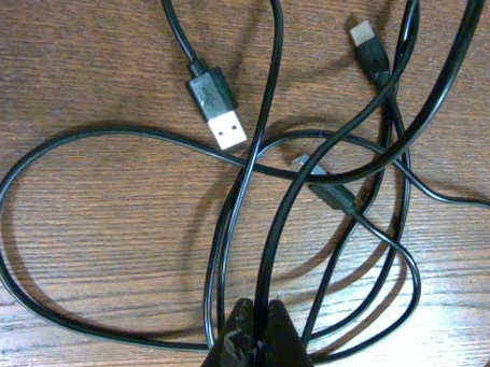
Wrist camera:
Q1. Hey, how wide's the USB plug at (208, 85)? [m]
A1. I'd say 0.014 m.

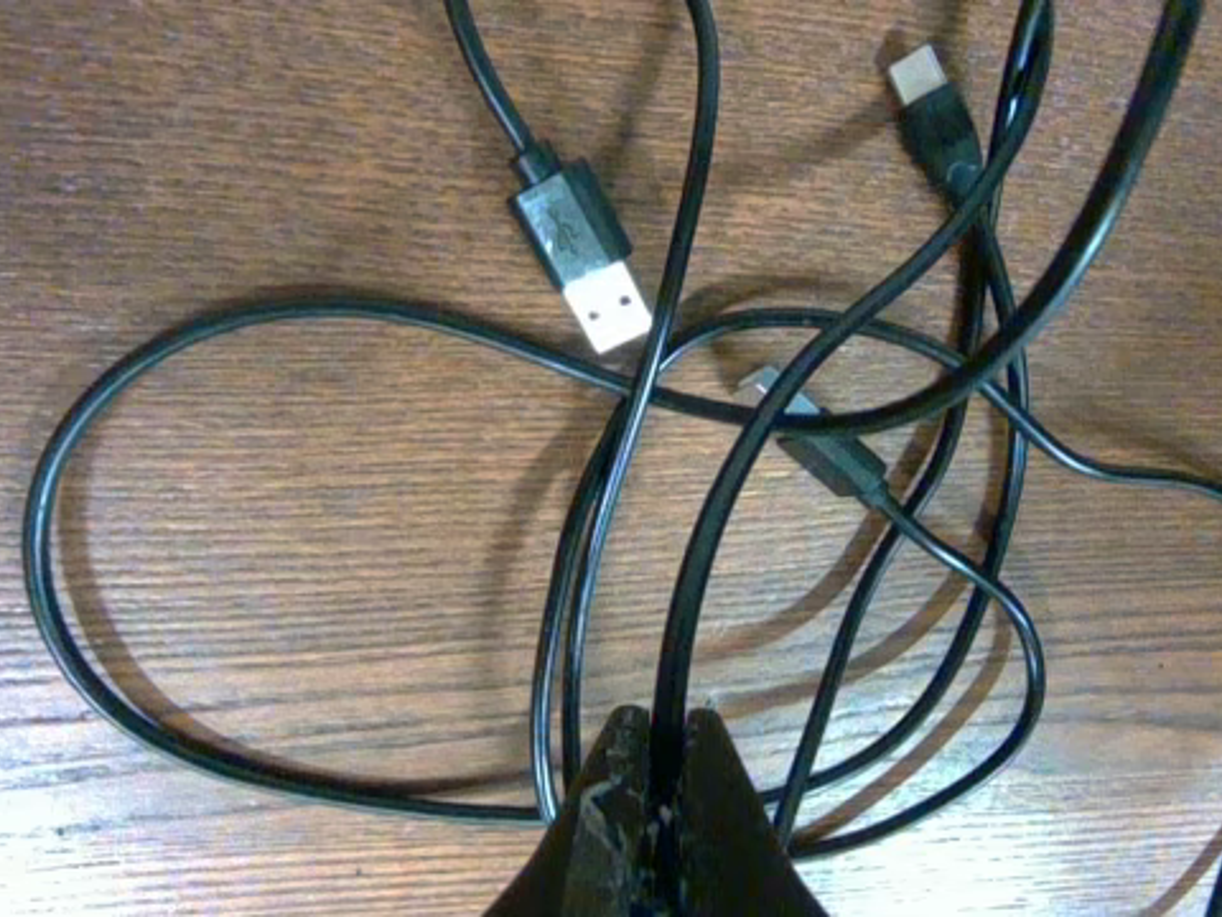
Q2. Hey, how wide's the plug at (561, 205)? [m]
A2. I'd say 0.015 m.

